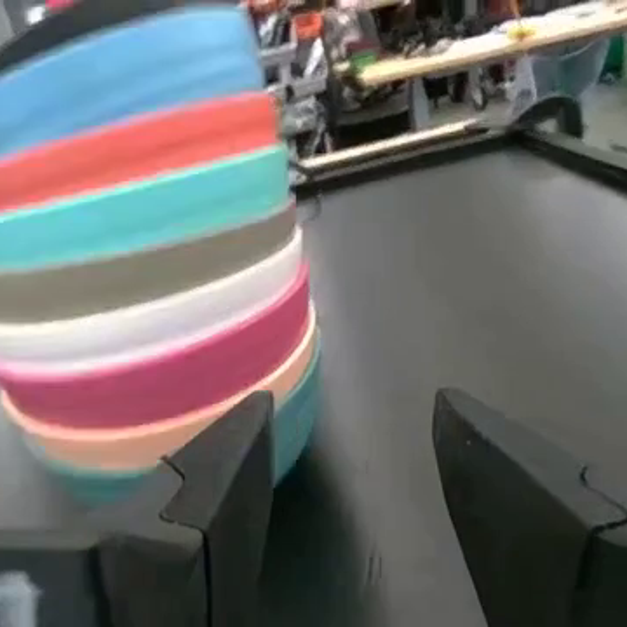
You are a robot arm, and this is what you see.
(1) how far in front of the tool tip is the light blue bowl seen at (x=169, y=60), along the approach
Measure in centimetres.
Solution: 9.2 cm
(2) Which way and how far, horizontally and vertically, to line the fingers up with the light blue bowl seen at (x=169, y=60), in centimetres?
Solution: 5.1 cm to the left, 6.9 cm up
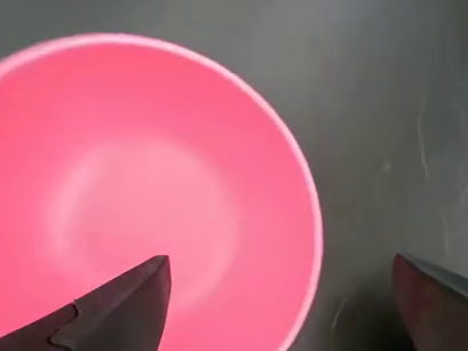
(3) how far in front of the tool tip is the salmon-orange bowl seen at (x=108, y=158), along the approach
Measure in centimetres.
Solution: 9.5 cm
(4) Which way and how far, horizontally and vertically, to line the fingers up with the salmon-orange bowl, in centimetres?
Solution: 8.5 cm to the left, 1.4 cm up
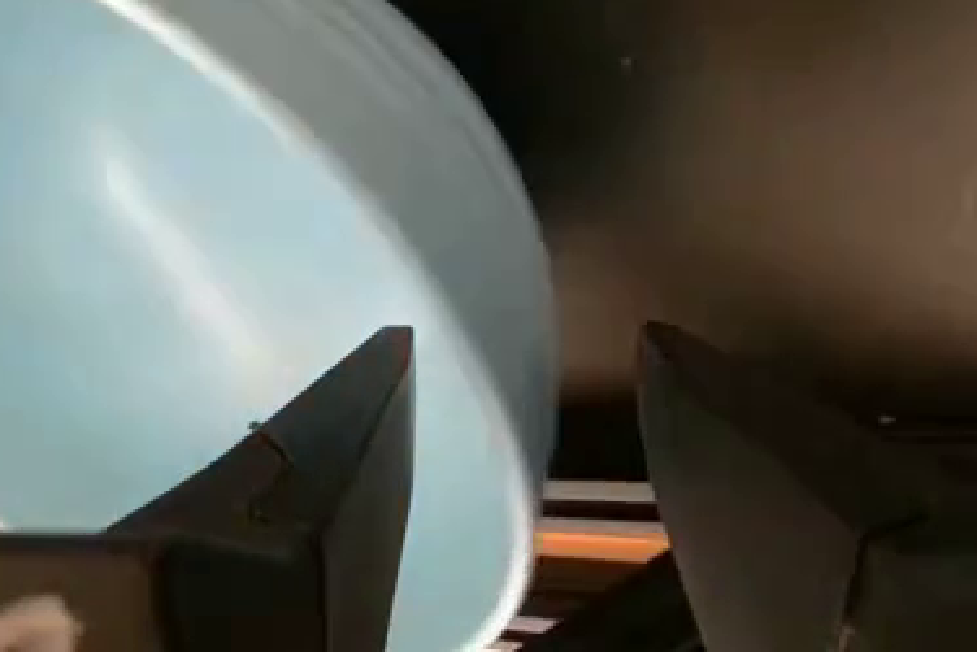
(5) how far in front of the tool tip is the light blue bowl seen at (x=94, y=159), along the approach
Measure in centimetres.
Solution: 7.0 cm
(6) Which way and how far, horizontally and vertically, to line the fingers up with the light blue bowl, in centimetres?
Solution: 8.3 cm to the left, 0.6 cm up
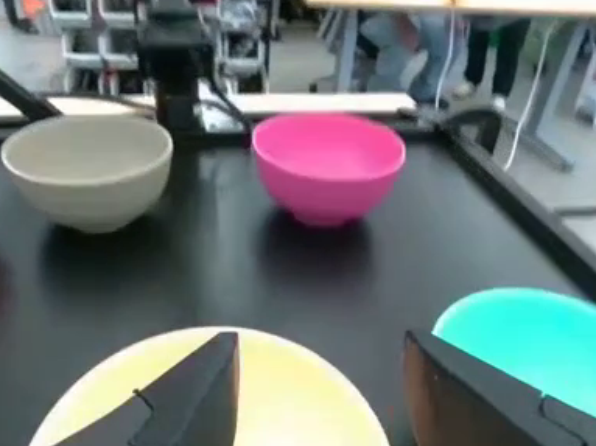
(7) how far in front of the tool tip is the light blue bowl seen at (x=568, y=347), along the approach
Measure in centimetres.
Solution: 19.0 cm
